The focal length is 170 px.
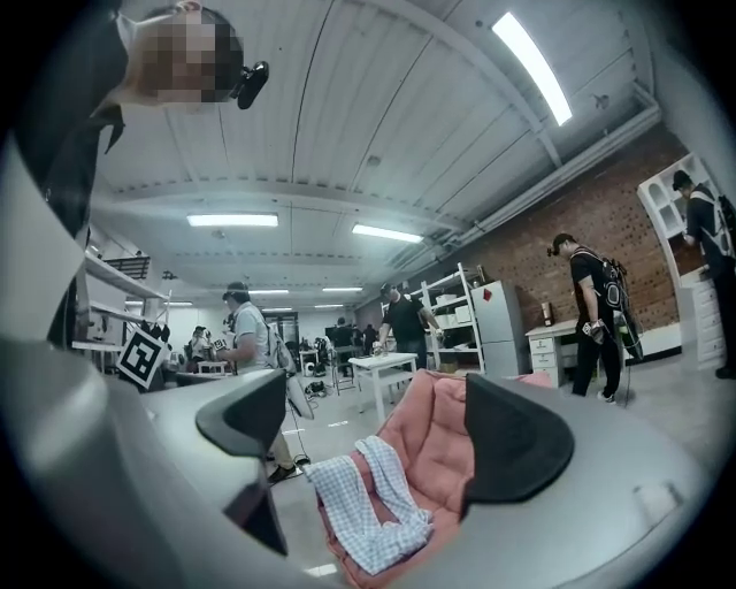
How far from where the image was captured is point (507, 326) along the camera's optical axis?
1.94m

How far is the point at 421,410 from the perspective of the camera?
0.69 m

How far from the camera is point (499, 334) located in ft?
6.67

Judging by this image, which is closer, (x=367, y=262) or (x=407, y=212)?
(x=407, y=212)

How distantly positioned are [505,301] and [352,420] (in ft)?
8.23

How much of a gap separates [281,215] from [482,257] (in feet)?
11.21

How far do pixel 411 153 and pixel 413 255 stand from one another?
7.327 ft

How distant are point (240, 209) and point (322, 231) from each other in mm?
1312

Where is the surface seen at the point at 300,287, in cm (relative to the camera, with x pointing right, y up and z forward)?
(-200.3, 5.3, 466.8)

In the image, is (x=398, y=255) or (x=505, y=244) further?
(x=398, y=255)

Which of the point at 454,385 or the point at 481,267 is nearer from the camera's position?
the point at 454,385

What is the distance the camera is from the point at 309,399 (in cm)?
268.3

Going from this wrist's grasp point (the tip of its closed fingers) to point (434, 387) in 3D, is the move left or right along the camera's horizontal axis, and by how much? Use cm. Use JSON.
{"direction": "right", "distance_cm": 29.5}

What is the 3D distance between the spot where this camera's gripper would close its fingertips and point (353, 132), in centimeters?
198.1

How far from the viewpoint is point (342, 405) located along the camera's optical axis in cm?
237.5

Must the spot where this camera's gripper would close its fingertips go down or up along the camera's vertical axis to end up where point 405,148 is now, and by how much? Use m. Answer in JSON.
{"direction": "up", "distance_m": 1.550}

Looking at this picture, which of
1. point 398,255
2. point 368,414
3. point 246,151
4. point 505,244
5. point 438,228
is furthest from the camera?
point 398,255

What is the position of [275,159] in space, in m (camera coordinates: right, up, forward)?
(-1.019, 1.367, 1.441)

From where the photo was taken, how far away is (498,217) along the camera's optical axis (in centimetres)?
223.3

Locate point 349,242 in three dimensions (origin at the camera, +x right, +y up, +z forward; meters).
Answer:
(-0.449, 0.912, 3.303)

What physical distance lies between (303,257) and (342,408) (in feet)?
9.81

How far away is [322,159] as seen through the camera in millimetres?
1578

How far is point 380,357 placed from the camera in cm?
186.4

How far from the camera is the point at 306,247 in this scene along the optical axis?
10.743 ft

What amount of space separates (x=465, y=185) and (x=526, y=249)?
133.4 centimetres

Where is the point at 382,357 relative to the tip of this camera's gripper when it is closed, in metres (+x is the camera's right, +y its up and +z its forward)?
(0.131, -0.774, 1.908)

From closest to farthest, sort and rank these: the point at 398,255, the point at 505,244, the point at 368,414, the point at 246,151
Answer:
the point at 246,151 < the point at 368,414 < the point at 505,244 < the point at 398,255
